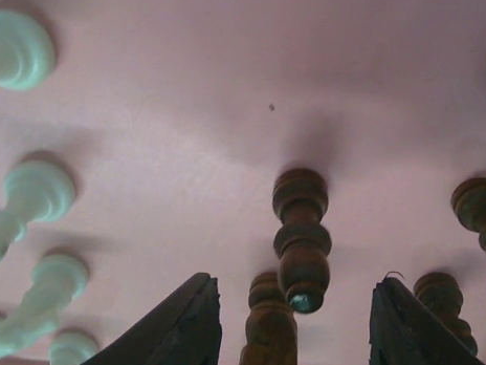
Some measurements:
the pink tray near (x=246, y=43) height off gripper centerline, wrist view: 52 mm up
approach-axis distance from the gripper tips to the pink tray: 35 mm
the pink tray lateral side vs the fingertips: left
